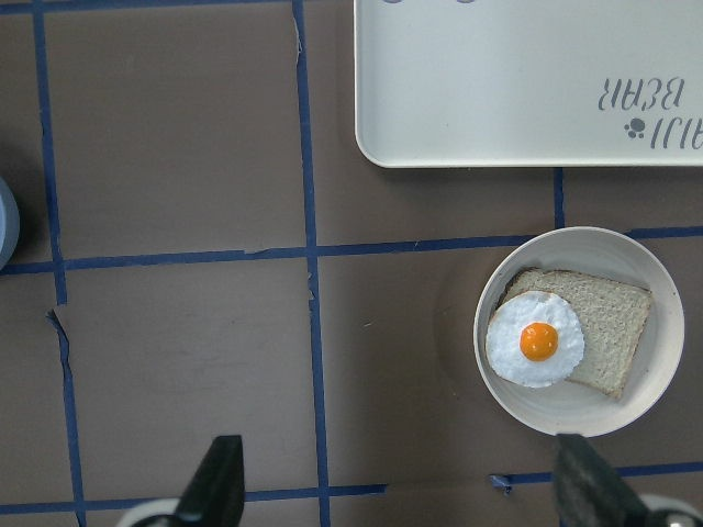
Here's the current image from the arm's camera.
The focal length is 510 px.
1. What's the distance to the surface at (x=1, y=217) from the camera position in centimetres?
45.3 cm
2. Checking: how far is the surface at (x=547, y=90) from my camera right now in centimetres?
48.5 cm
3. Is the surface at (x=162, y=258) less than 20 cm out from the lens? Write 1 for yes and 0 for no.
0
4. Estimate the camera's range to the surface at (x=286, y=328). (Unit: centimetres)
49.6 cm
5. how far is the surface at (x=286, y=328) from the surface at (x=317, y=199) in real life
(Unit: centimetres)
13.0 cm
